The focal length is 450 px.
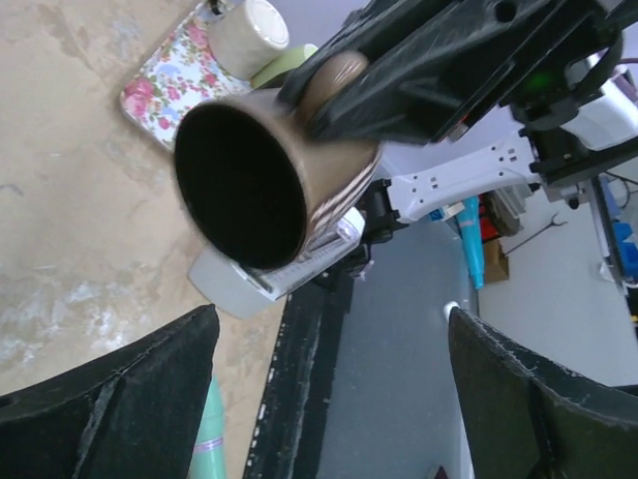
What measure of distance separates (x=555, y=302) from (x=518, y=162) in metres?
2.381

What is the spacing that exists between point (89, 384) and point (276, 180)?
0.123 metres

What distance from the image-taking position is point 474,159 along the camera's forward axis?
56.9 cm

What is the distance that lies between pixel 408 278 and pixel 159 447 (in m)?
0.815

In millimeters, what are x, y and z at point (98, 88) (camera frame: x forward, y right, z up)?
(510, -242, 167)

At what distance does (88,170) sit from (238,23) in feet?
0.973

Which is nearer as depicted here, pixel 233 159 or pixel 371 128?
pixel 371 128

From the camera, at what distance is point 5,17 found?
459 mm

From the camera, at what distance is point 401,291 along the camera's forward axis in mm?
857

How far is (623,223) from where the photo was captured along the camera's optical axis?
256.9 centimetres

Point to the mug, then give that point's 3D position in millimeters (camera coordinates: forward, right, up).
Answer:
(263, 181), at (192, -23, 25)

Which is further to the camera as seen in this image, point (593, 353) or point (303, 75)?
point (593, 353)

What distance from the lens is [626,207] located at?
8.783 feet

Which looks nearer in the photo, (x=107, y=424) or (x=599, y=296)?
(x=107, y=424)

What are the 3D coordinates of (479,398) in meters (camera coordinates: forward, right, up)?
(0.108, 0.040, -0.040)

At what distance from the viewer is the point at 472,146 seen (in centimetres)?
89.6

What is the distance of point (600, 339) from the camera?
230.3 centimetres

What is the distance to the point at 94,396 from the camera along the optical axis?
0.080 meters
